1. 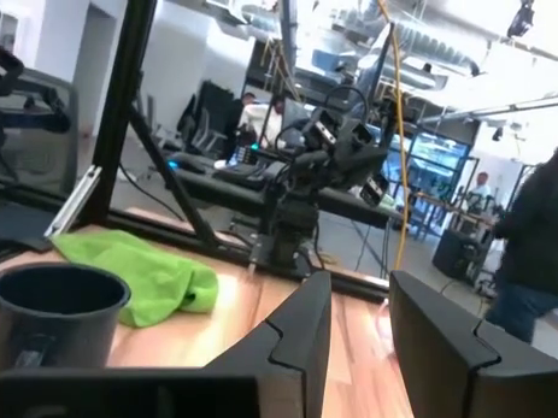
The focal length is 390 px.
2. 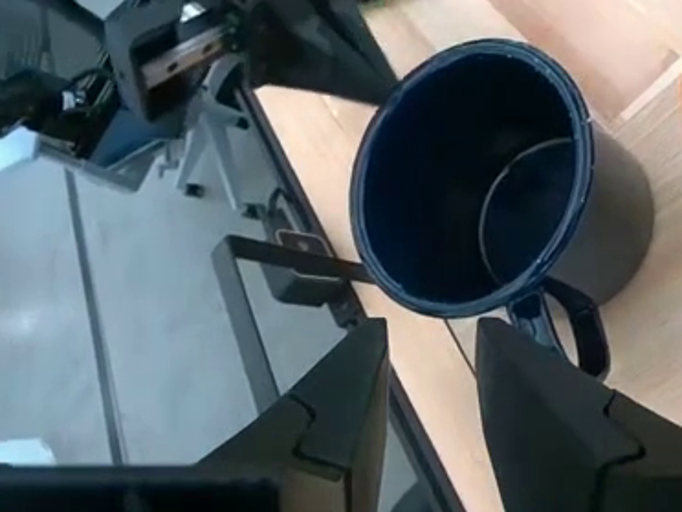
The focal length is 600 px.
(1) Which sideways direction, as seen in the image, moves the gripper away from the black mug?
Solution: left
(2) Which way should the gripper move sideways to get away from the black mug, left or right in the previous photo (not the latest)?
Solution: right
